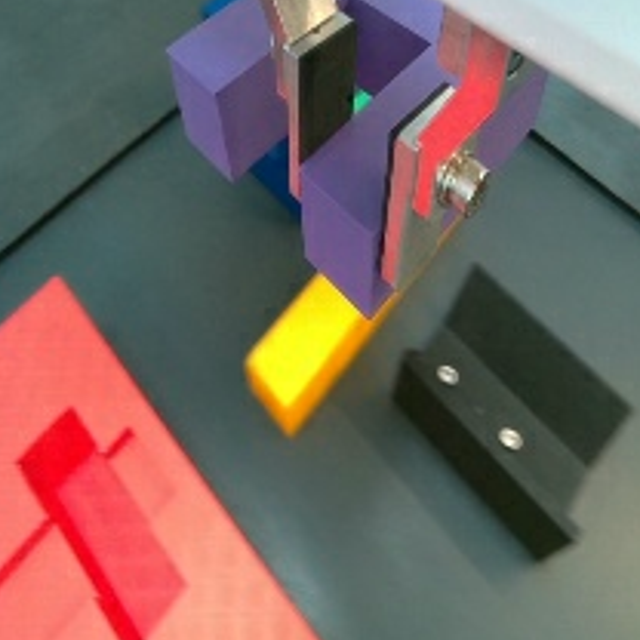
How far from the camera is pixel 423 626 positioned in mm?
279

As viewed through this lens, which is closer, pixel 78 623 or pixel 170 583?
pixel 78 623

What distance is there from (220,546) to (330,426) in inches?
4.10

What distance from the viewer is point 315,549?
0.295 m

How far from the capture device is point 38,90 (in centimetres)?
36.9

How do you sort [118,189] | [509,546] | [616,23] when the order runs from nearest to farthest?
1. [616,23]
2. [509,546]
3. [118,189]

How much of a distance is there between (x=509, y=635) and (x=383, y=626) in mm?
73

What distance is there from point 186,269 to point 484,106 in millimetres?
303

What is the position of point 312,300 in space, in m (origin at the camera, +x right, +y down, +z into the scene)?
(-0.005, -0.010, 0.318)

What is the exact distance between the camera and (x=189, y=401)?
331mm

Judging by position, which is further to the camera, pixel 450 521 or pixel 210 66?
pixel 450 521

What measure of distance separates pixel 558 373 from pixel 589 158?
17.4 centimetres

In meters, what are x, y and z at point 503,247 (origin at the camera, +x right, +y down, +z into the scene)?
(0.146, -0.043, 0.380)

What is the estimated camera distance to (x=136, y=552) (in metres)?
0.288

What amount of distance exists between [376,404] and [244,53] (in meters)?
0.204

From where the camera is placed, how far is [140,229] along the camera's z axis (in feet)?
1.265

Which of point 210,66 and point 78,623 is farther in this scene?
point 78,623

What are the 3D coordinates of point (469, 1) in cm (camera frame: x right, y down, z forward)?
(2.2, -3.4, 6.8)

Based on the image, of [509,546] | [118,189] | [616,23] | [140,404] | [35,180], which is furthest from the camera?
[118,189]

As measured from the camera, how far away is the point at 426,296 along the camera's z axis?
363 mm

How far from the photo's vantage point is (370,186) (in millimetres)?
144

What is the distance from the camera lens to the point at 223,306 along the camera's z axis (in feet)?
1.178
